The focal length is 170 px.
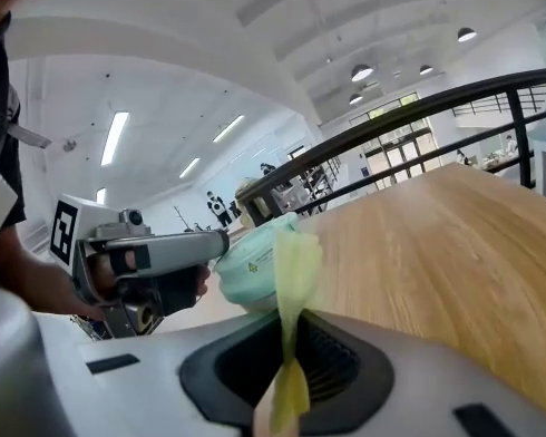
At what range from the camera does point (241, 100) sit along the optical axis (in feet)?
14.896

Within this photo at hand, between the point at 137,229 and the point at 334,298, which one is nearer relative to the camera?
the point at 137,229

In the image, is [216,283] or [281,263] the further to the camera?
[216,283]

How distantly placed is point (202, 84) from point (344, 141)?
429.5 cm

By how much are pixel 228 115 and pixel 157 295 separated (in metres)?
5.959

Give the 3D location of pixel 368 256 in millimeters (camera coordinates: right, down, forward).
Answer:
(198, 80, 310)

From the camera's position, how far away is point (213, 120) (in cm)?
497.5

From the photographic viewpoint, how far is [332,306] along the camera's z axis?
254 millimetres

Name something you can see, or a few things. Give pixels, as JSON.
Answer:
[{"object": "mint-green drink container", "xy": [246, 266]}]

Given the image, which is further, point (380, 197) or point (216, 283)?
point (216, 283)

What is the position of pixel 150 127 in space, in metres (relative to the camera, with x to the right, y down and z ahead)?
(-3.129, -2.307, 3.577)

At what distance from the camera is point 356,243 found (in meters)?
0.379

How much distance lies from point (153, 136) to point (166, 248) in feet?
18.141

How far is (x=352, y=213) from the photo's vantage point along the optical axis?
0.545 m

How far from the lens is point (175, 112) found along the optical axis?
365.7 centimetres

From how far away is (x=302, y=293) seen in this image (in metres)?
0.090

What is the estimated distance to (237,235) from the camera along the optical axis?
152.0 cm

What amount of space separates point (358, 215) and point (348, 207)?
116 millimetres
